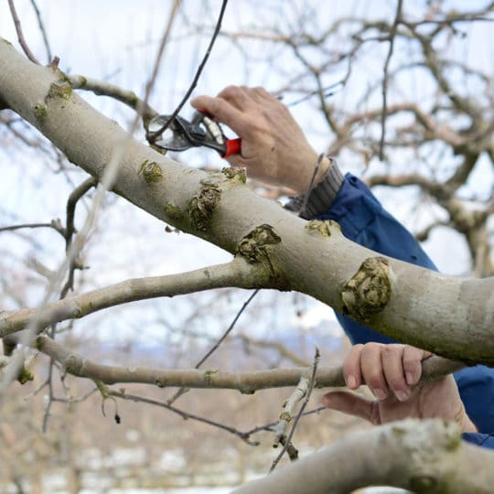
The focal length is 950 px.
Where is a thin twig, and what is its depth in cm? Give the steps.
Pixel: (183, 413)
Edges: (108, 390), (258, 443)
Span in pixels = sqrt((258 - 108)^2 + (443 - 390)^2) = 159 px
True span ≈ 20.9 cm
Distance = focal length * true span / span in pixels = 950 * 20.9 / 159 = 124.9 cm
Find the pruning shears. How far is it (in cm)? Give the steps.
Pixel: (193, 134)
Edges: (148, 126), (241, 143)
Span in pixels = sqrt((241 - 148)^2 + (143 - 126)^2) = 95 px
True span ≈ 12.6 cm
Distance = focal length * true span / span in pixels = 950 * 12.6 / 95 = 126.0 cm
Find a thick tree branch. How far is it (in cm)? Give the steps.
Pixel: (209, 376)
Edges: (37, 347), (457, 369)
Span in pixels = sqrt((457 - 37)^2 + (369 - 347)^2) = 421 px
True span ≈ 49.4 cm
Distance = focal length * true span / span in pixels = 950 * 49.4 / 421 = 111.5 cm
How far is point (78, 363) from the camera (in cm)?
112.5
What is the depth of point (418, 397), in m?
1.049
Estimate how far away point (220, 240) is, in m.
0.882
